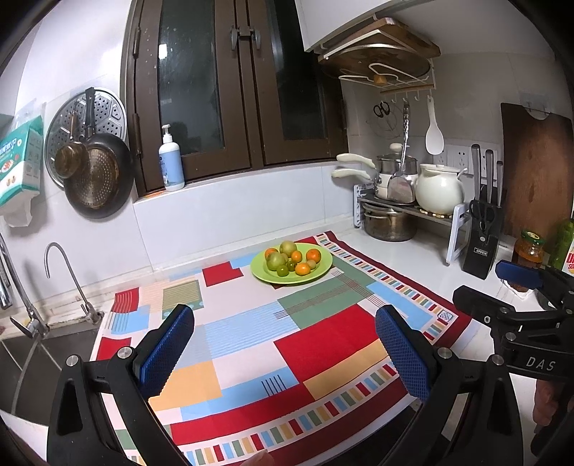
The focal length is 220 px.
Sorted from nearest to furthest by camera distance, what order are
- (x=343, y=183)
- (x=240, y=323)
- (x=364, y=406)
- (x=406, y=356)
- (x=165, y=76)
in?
(x=406, y=356)
(x=364, y=406)
(x=240, y=323)
(x=165, y=76)
(x=343, y=183)

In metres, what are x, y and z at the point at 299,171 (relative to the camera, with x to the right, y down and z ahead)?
(0.048, -0.226, 0.673)

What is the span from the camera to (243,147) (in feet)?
2.095

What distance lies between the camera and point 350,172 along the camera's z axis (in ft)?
2.235

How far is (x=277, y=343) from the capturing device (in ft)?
1.173

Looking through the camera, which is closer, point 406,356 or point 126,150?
point 406,356

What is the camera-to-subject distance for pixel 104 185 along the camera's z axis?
0.399 m

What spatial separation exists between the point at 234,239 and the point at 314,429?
549 mm

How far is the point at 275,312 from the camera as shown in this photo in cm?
44.0

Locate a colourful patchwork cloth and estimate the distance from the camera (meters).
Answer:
[251, 333], 0.385 meters

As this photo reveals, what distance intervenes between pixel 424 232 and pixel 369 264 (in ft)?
1.140

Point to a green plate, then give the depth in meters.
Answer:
(323, 270), 0.534 meters

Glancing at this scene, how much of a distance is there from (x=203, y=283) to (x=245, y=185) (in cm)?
30.1

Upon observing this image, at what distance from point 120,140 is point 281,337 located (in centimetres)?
59.4

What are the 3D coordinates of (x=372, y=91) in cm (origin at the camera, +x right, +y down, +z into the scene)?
(32.7, -56.2, 62.6)

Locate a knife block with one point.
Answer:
[481,233]

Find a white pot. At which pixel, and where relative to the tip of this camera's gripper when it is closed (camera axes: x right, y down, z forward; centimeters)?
(440, 194), offset (40.8, -16.4, 33.2)

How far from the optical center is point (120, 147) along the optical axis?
1.307 feet

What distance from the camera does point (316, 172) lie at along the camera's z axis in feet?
2.296

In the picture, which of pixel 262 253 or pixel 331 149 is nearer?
pixel 262 253

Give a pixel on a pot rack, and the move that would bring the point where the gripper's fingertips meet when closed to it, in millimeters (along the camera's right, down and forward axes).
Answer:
[427,214], offset (397, -114, 386)

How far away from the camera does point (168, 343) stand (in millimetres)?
79
